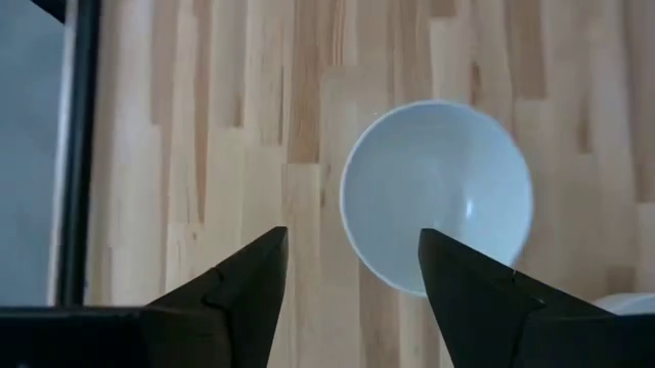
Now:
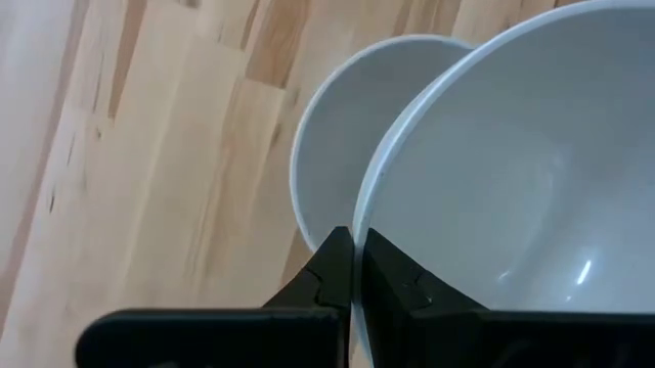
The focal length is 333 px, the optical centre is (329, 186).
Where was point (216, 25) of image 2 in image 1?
[257, 134]
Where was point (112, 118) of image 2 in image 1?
[201, 222]
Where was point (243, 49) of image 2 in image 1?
[280, 144]
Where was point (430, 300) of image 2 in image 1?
on the gripper
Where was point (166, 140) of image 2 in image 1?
[243, 228]
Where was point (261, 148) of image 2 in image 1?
[314, 213]
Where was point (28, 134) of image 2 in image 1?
[149, 252]
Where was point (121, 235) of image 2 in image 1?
hidden
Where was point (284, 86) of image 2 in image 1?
[317, 160]
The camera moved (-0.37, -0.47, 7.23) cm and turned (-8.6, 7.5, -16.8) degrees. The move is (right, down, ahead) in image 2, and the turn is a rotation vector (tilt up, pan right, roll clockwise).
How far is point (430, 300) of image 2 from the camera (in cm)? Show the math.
In image 1: it moves with the camera, so can't triangulate
Estimated depth ≈ 6.2 cm
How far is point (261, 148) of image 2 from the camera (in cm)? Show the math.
In image 1: (314, 213)
Lens distortion: small
Without the rotation = (314, 213) rotated by (8.6, -7.5, 16.8) degrees = (270, 152)
Disparity in x = 270 − 261 = 9 px, too small to triangulate
Estimated depth ≈ 29.9 cm
